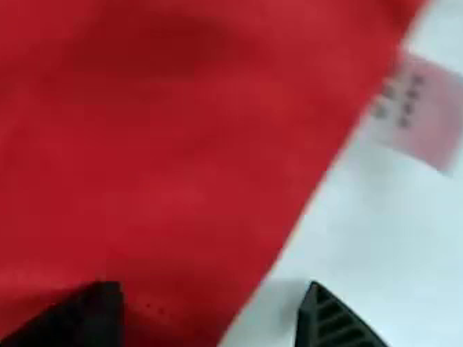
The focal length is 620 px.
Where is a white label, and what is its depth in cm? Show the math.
Location: (425, 113)
Opposite edges: (404, 152), (444, 68)
Size in pixels = √((444 - 404)² + (152 - 68)²) = 93 px
Real size ≈ 1.6 cm
Distance from the camera = focal length × real size / size in pixels = 620 × 1.6 / 93 = 10.7 cm
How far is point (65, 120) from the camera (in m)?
0.114
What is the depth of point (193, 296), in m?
0.128
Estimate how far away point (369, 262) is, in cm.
12.5
